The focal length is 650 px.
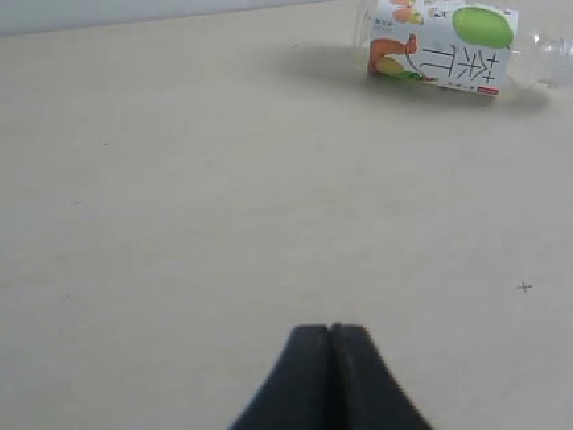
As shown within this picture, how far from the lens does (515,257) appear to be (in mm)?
394

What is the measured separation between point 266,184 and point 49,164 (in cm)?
14.4

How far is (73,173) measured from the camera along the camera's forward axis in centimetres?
44.1

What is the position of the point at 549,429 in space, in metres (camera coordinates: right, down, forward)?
(0.128, 0.104, 0.313)

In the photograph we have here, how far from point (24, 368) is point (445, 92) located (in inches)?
14.52

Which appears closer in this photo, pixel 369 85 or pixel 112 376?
pixel 112 376

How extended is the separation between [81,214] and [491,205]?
26.5 centimetres

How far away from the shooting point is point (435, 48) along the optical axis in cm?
49.7

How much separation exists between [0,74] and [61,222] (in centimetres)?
18.2

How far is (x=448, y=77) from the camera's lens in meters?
0.51

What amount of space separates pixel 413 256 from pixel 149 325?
159 mm

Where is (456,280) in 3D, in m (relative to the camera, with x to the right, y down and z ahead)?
(0.100, 0.039, 0.380)

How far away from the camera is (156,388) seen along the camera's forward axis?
32.6 cm

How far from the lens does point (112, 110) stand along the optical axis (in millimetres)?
494

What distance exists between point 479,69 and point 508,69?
7.1 centimetres

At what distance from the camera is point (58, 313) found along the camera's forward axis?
1.174 feet

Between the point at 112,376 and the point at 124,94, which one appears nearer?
the point at 112,376

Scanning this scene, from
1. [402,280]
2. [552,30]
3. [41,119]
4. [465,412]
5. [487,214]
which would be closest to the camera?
[465,412]

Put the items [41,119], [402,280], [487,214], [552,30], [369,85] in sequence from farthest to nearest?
[552,30]
[369,85]
[41,119]
[487,214]
[402,280]

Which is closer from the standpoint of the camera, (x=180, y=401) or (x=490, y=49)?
(x=180, y=401)

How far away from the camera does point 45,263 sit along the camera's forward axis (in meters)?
0.38

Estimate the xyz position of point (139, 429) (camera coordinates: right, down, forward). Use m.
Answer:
(-0.068, 0.099, 0.311)

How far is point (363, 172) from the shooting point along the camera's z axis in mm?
450
